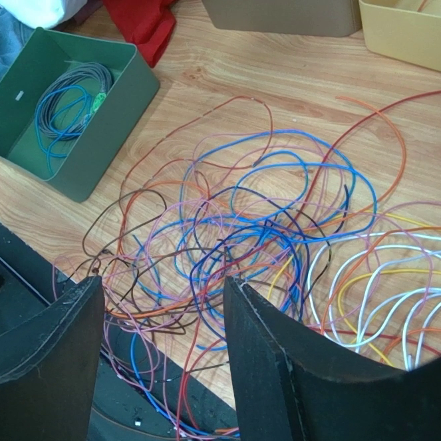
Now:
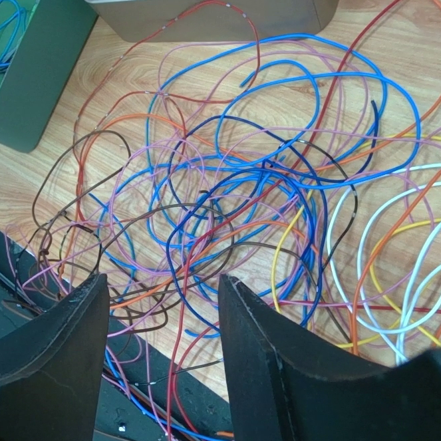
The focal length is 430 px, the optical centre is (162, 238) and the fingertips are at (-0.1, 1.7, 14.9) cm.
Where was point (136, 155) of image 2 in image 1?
[169, 210]
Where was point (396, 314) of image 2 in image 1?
[354, 337]
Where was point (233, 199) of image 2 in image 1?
[241, 248]
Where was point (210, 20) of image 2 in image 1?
[233, 118]
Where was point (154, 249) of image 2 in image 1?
[178, 283]
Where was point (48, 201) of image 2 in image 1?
[94, 241]
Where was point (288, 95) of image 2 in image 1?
[286, 176]
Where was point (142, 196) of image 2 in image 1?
[171, 242]
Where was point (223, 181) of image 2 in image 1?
[235, 233]
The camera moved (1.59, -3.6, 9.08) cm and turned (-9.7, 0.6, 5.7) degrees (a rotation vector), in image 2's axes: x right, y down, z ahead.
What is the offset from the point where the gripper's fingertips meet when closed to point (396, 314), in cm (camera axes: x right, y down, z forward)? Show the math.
In image 1: (354, 337)
Lens distortion: small
With the camera's turn undone = (354, 337) rotated by (9.7, -0.6, -5.7) degrees = (350, 244)
Disparity in y = 244 - 314 = -70 px
Pixels from centre = 244 - 238 = 6 px
Depth = (focal length × move down - pixels from centre × move ahead) / disparity = (430 × (-3.6) - 6 × 9.08) / (-70) = (-1548 - 54.48) / (-70) = -1602.48 / (-70) = 22.9 cm
Right of the camera = (x - centre x) × depth / focal length = (396 - 162) × 22.9 / 430 = 12.5 cm
Down from the camera = (y - centre y) × depth / focal length = (314 - 238) × 22.9 / 430 = 4.0 cm
From the fingertips = (right, down, depth) - fingertips = (12.5, 4.0, 22.9) - (-0.1, 1.7, 14.9) = (12.6, 2.3, 8.0) cm
Between the fingers? no
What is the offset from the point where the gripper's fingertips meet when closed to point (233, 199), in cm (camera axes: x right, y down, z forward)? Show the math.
In image 1: (241, 248)
Lens distortion: small
With the camera's turn undone = (241, 248) rotated by (9.7, -0.6, -5.7) degrees = (234, 167)
Disparity in y = 167 - 199 = -32 px
Pixels from centre = 167 - 238 = -71 px
Depth = (focal length × move down - pixels from centre × move ahead) / disparity = (430 × (-3.6) - (-71) × 9.08) / (-32) = (-1548 - (-644.68)) / (-32) = -903.32 / (-32) = 28.2 cm
Right of the camera = (x - centre x) × depth / focal length = (233 - 162) × 28.2 / 430 = 4.7 cm
Down from the camera = (y - centre y) × depth / focal length = (199 - 238) × 28.2 / 430 = -2.6 cm
From the fingertips = (right, down, depth) - fingertips = (4.7, -2.6, 28.2) - (-0.1, 1.7, 14.9) = (4.8, -4.3, 13.3) cm
Between the fingers? no
